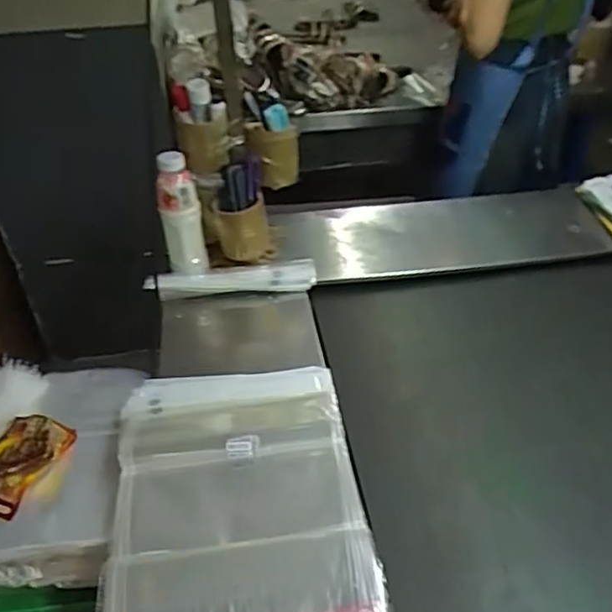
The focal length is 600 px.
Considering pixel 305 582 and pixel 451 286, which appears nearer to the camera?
pixel 305 582

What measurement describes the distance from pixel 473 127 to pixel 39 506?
117.7 cm

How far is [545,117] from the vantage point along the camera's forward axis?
144.3cm

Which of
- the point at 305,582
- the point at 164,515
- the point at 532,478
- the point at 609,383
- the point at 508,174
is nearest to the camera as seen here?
the point at 305,582

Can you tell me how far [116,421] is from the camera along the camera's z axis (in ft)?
2.647

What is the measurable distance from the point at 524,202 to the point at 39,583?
1.037 meters

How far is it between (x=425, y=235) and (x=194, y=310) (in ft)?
1.447

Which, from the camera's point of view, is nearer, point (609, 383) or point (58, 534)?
point (58, 534)

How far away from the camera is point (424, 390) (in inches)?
32.72

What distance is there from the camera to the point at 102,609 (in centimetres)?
58.1

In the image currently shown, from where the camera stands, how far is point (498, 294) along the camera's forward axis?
99.3 centimetres

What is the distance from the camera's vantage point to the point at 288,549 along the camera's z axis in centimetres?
62.4

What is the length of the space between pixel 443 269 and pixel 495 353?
0.780 feet

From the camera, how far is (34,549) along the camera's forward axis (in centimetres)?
66.8

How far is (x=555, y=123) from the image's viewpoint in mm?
1519

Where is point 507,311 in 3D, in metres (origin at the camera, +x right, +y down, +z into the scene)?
(0.314, 0.010, 0.945)

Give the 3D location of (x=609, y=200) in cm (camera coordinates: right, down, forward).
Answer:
(58.9, -20.4, 119.0)

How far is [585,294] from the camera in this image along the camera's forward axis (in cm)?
99.5

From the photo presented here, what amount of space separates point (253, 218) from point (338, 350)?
0.861 ft

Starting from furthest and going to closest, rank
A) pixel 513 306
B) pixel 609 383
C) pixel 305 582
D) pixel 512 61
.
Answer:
pixel 512 61, pixel 513 306, pixel 609 383, pixel 305 582

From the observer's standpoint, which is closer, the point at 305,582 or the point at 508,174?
the point at 305,582

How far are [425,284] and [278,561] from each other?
0.575 m

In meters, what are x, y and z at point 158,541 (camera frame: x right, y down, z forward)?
(-0.161, 0.256, 0.643)
